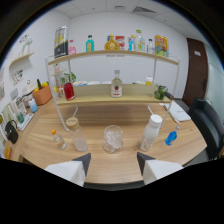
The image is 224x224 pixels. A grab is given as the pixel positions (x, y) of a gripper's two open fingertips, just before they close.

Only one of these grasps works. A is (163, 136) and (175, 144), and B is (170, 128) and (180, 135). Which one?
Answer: B

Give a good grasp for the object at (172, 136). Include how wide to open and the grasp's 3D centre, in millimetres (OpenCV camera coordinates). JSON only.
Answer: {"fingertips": [[169, 128], [180, 135]], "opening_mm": 62, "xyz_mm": [260, 80, 283]}

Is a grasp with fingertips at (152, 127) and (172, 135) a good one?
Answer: No

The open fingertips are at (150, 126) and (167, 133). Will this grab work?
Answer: No

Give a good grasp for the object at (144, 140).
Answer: [[144, 123], [162, 130]]

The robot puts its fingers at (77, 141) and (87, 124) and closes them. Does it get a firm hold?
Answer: No

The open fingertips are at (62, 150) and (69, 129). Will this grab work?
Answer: No

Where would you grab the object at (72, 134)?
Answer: [[65, 132], [83, 125]]

